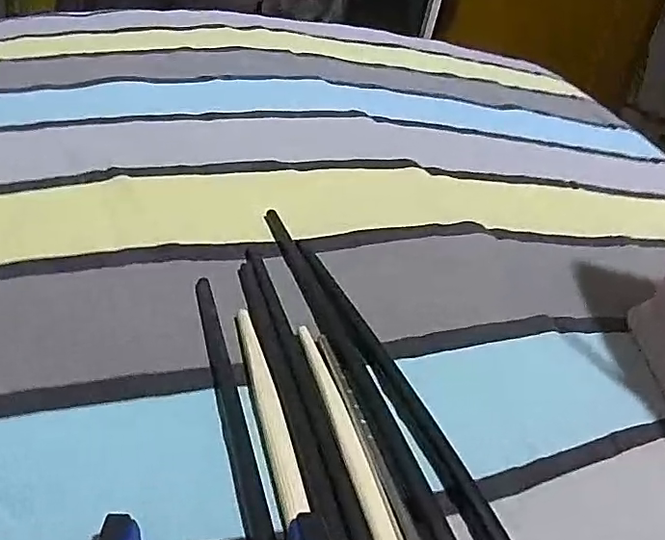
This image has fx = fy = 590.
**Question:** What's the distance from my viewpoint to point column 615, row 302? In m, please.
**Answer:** It's about 0.244 m away.

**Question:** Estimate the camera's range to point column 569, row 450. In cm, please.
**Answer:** Its depth is about 16.8 cm.

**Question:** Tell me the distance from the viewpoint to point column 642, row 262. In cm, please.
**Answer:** Close to 28.5 cm.

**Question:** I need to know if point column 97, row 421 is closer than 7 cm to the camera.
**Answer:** nope

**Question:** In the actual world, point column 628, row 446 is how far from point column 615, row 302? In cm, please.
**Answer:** They're about 8.4 cm apart.

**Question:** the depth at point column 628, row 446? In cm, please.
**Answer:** Looks like 17.7 cm.

